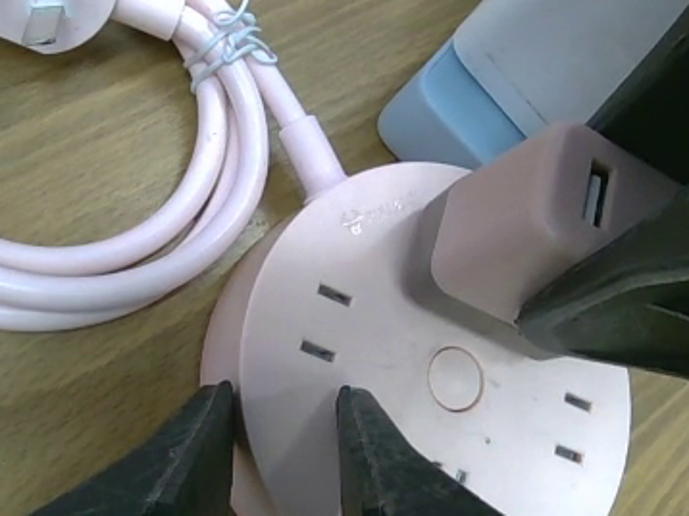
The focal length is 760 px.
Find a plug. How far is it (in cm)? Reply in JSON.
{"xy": [526, 216], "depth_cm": 12.8}
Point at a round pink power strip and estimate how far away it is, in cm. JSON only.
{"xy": [316, 316], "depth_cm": 15.9}
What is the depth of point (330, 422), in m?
0.155
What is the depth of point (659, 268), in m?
0.100
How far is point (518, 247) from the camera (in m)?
0.131
